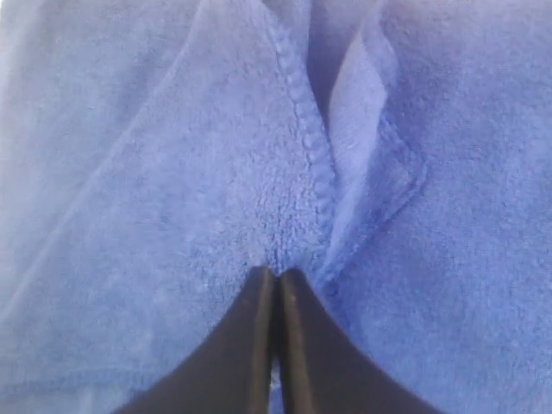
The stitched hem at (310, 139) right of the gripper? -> yes
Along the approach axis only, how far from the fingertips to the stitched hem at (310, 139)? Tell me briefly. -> 35 millimeters more.
